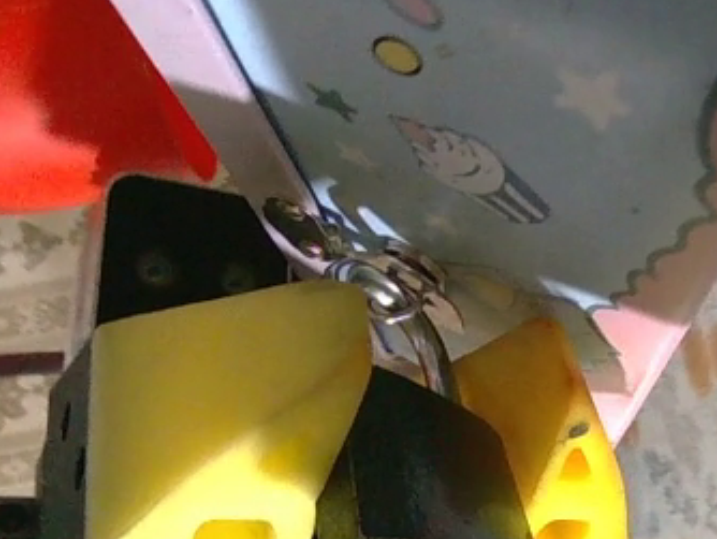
### Which is at less depth: the tin box at (527,22) or the spot at (213,366)?
A: the tin box at (527,22)
B: the spot at (213,366)
A

### Camera-to-padlock at (419,490) range?
A: 6.4 inches
B: 3.7 inches
B

### What distance separates the tin box at (527,22) from the padlock at (419,490)?
A: 2.1 inches
B: 1.0 inches
A

### Quick one: depth of the spot at (694,426)?
A: 15.3 inches
B: 7.5 inches
A

### Can you measure the spot at (213,366) to the spot at (340,385)?
0.7 inches

### Relative to the camera, is the spot at (172,1) farther off than the spot at (269,147)?
A: No
B: Yes
A

### Give the depth of the spot at (340,385) relative to the camera.
A: 7.0 inches
B: 3.7 inches
B

### please estimate depth for the spot at (567,370)
A: 2.9 inches
B: 4.3 inches
B

